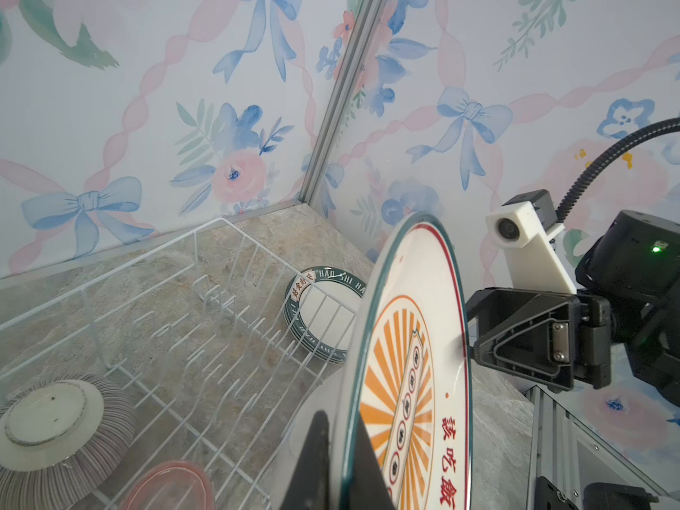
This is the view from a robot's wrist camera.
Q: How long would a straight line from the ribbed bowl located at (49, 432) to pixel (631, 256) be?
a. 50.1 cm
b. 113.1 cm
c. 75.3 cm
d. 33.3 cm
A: a
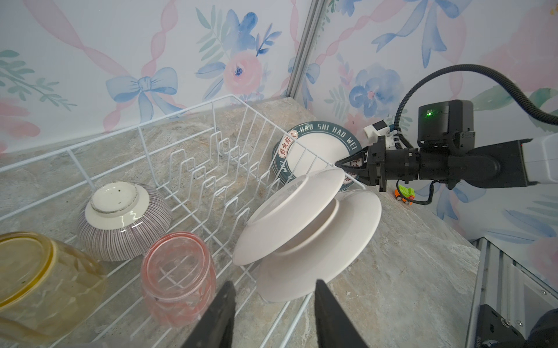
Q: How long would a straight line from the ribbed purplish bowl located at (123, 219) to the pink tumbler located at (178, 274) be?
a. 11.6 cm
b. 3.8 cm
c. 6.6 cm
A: a
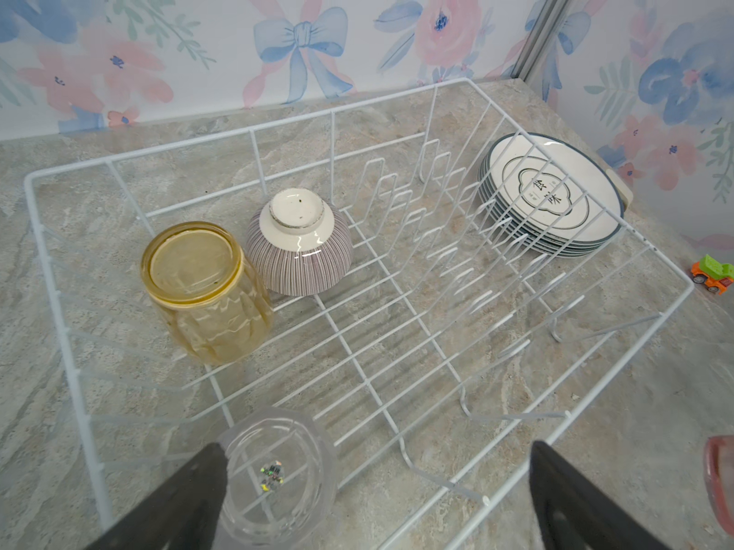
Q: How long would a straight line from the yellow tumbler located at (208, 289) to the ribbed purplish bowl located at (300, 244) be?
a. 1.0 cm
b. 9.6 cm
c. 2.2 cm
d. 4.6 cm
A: b
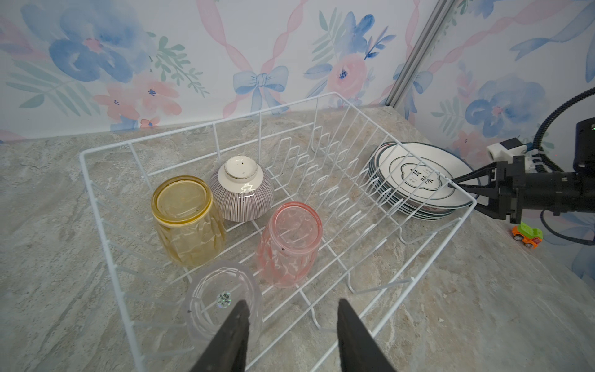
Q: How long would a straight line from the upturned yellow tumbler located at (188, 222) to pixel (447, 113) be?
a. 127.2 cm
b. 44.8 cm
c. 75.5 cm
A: c
